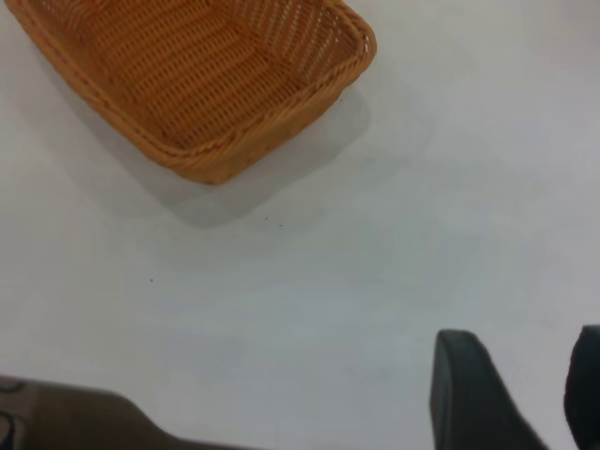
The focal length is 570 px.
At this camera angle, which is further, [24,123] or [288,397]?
[24,123]

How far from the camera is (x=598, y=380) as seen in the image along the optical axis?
0.12 meters

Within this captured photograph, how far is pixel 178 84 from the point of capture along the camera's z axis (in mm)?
509

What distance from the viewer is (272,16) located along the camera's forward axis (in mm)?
508

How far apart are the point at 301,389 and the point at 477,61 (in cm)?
34.7

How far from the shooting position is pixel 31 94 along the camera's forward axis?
51.4 cm

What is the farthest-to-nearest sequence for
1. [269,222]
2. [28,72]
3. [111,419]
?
[28,72] → [269,222] → [111,419]

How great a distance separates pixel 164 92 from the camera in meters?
0.51

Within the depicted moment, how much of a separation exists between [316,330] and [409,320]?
0.231 ft

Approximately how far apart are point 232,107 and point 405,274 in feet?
0.68

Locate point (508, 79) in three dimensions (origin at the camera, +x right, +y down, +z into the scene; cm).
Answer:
(19.7, -13.9, 53.2)

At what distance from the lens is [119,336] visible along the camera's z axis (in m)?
0.42

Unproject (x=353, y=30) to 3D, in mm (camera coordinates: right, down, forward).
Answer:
(45, -153, 440)

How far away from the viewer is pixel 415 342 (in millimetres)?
422

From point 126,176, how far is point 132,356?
0.503ft

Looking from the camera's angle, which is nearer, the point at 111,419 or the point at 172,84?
the point at 111,419

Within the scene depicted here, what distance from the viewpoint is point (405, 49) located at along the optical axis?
0.55m

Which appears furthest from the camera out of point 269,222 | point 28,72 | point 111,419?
point 28,72

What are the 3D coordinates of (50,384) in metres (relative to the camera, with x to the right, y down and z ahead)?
(-0.173, 0.110, 0.406)

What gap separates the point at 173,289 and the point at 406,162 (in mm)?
221

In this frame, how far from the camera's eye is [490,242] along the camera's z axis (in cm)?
45.8

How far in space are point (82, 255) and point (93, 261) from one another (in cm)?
1.1
